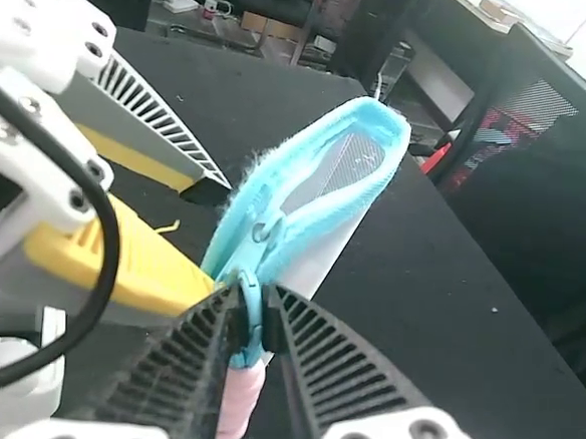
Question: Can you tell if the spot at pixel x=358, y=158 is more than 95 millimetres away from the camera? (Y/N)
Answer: Y

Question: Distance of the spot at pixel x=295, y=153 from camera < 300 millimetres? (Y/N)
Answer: Y

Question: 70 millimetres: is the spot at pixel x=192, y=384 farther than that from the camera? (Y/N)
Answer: Y

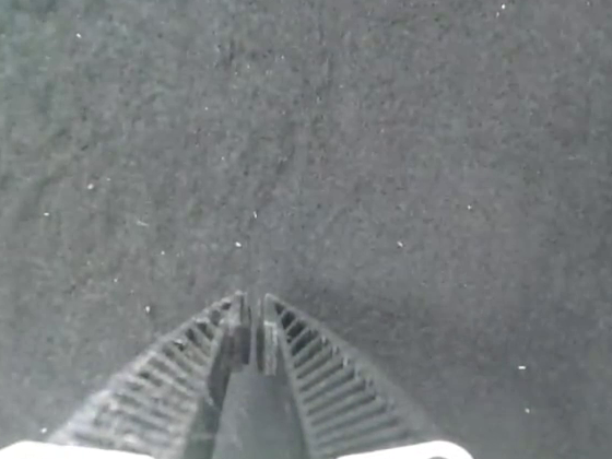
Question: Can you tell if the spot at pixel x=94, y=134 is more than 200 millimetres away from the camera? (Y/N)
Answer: N

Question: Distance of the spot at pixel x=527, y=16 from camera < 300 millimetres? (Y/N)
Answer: Y

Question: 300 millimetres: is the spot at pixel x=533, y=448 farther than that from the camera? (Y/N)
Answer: N

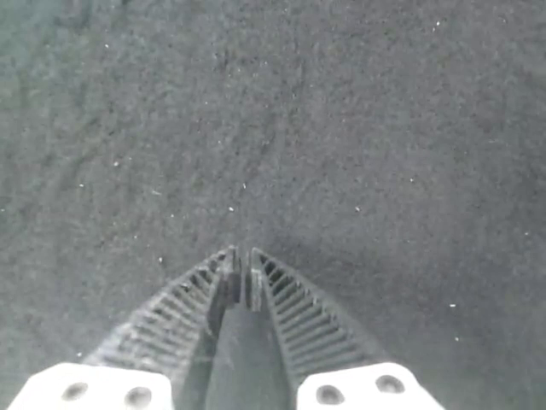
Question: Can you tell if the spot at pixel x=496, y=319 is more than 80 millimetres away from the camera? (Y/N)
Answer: Y

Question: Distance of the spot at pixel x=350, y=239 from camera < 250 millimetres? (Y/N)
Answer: Y

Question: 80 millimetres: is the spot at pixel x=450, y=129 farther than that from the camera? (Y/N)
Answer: Y

